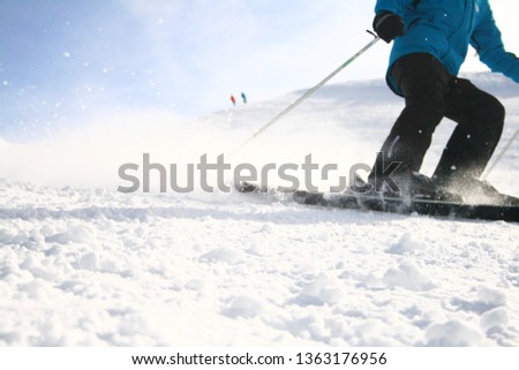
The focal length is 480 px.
The ski pole seen at 307,93 and the black glove seen at 388,25: distance (m)? No need to be exact. Reply in plain English.
Answer:
Estimated: 0.6 m.
In this photo, does the black ski pants seen at 430,112 lie less than 4 m from the point the shot was taken from?
Answer:
yes
From where this photo was taken, how far away is the black glove seen at 388,25 (m)? No need to be exact. Reply in plain English.
Answer:
Roughly 2.0 m.
Would you say the ski pole seen at 307,93 or the spot at pixel 408,144 is farther from the camera? Reply in plain English.
Answer:
Probably the ski pole seen at 307,93.
Next, the distance between the spot at pixel 412,5 and the black ski pants seen at 430,112. In m, please. No need to be exact. Reply in plain English.
Answer:
It's about 0.5 m.
Find the real distance, not the image one, between the spot at pixel 411,113 and the spot at pixel 499,211. In m, please. No need to be exact. Reply in plain English.
Answer:
roughly 0.6 m
Give me the range from the camera to the spot at pixel 411,113. In m, please. No need to be exact. Reply in plain English.
Answer:
It's 2.1 m away.
